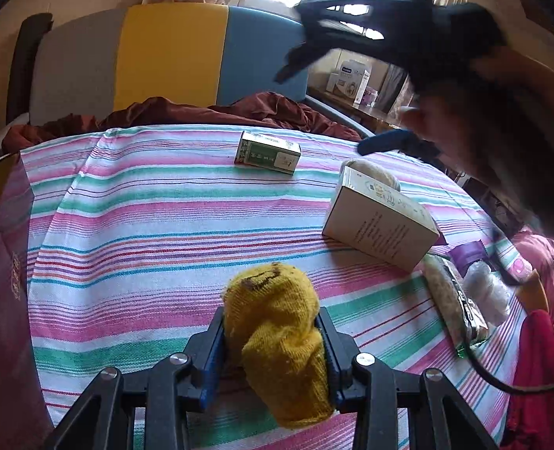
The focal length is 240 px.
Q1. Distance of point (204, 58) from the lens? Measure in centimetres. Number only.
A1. 66.6

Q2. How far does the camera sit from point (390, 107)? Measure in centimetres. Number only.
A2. 138.4

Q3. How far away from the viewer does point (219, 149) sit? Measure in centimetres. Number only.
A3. 28.6

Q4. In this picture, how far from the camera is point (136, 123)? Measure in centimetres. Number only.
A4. 31.4

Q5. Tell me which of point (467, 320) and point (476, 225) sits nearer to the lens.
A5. point (467, 320)

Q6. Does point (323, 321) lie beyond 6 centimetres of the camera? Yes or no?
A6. Yes.

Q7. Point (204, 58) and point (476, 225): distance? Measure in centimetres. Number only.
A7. 93.7

